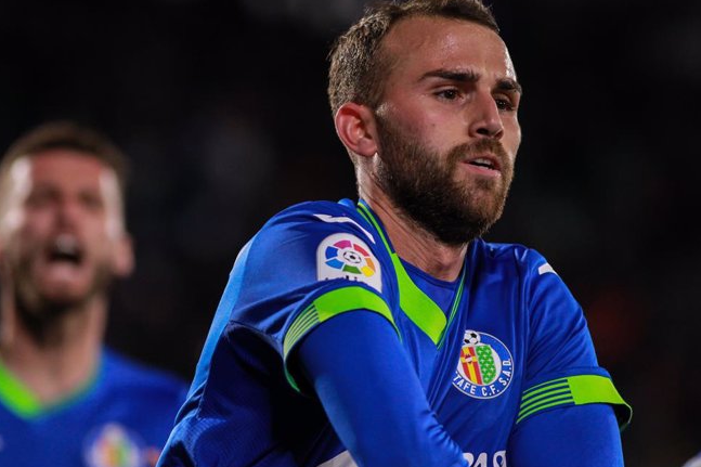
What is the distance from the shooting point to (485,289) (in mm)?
5816

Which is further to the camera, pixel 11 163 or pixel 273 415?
pixel 11 163

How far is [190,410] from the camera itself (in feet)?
18.0

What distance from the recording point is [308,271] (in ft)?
15.8

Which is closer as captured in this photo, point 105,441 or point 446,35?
point 446,35

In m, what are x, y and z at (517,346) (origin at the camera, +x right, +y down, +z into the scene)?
(0.42, 0.29, 5.60)

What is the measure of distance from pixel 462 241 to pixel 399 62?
0.50 metres

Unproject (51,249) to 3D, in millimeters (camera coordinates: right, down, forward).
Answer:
(-1265, 69, 9319)

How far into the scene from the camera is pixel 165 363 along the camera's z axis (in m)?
17.0

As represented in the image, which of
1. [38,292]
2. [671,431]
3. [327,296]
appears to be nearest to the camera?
[327,296]

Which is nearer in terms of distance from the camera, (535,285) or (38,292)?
(535,285)

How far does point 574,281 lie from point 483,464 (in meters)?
13.2

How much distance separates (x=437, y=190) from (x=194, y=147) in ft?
45.8

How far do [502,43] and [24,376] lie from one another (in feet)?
14.4

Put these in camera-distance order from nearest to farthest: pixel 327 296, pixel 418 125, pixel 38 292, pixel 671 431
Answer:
pixel 327 296 < pixel 418 125 < pixel 38 292 < pixel 671 431

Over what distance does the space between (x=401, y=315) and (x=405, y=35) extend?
86 centimetres

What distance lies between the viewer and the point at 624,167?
2021cm

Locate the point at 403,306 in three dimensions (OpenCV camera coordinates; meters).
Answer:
(0.13, 0.18, 5.36)

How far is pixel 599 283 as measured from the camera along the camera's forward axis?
1834 cm

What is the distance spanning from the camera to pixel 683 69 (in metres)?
21.5

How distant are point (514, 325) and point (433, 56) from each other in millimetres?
716

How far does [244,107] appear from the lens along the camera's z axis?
2066 centimetres

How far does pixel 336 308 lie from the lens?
4.57 m
